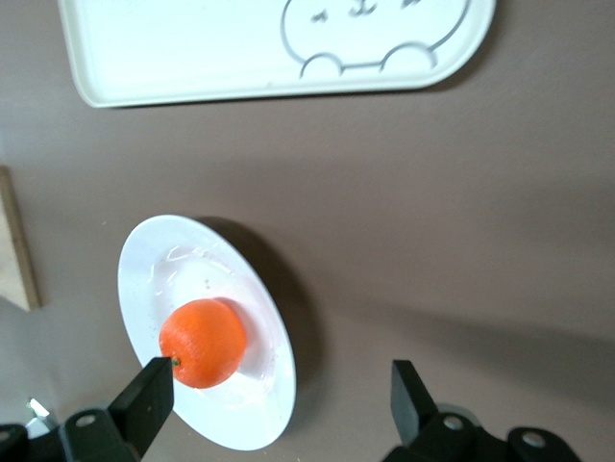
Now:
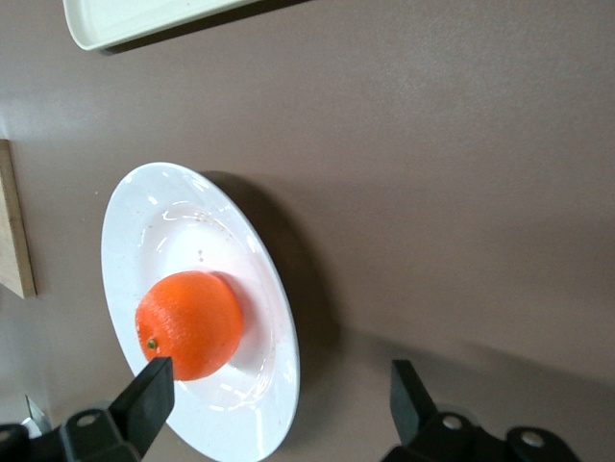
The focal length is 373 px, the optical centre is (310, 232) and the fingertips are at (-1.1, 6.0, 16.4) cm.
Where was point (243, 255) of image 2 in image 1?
[244, 285]
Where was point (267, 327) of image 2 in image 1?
[267, 342]
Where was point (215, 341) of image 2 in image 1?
[227, 357]
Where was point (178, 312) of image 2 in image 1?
[197, 337]
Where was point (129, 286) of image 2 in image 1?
[143, 307]
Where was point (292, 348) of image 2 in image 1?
[290, 362]
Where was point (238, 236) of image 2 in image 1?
[239, 272]
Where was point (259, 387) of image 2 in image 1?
[262, 388]
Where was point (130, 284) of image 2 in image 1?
[144, 306]
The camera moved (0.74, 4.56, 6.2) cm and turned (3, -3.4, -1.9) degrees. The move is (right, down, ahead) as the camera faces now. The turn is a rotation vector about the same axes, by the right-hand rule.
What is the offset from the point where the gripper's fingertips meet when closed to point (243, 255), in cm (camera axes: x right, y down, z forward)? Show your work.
Same point in image 1: (244, 285)
Lens distortion: small
Corrected for the turn = (244, 285) rotated by (-3, 3.4, 1.9) degrees = (264, 303)
Disparity in y = 303 - 255 = 48 px
Pixels from centre = 303 - 232 = 71 px
Depth = (focal length * move down - pixels from centre * move ahead) / disparity = (373 * 4.56 - 71 * 6.2) / 48 = (1700.88 - 440.2) / 48 = 1260.68 / 48 = 26.3 cm
Right of the camera = (x - centre x) * depth / focal length = (243 - 310) * 26.3 / 373 = -4.7 cm
Down from the camera = (y - centre y) * depth / focal length = (255 - 232) * 26.3 / 373 = 1.6 cm
Offset = (right, down, depth) - fingertips = (-4.7, 1.6, 26.3) - (-1.1, 6.0, 16.4) = (-3.6, -4.4, 9.9) cm
If I closed now, would that point be between the fingertips? no
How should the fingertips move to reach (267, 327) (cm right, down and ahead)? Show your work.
Same point in image 1: (267, 342)
Lens distortion: small
Corrected for the turn = (267, 342) rotated by (-3, 3.4, 1.9) degrees = (285, 362)
Disparity in y = 362 - 327 = 35 px
Pixels from centre = 362 - 232 = 130 px
Depth = (focal length * move down - pixels from centre * move ahead) / disparity = (373 * 4.56 - 130 * 6.2) / 35 = (1700.88 - 806) / 35 = 894.88 / 35 = 25.6 cm
Right of the camera = (x - centre x) * depth / focal length = (267 - 310) * 25.6 / 373 = -3.0 cm
Down from the camera = (y - centre y) * depth / focal length = (327 - 232) * 25.6 / 373 = 6.5 cm
Offset = (right, down, depth) - fingertips = (-3.0, 6.5, 25.6) - (-1.1, 6.0, 16.4) = (-1.9, 0.5, 9.2) cm
If I closed now, would that point be between the fingertips? no
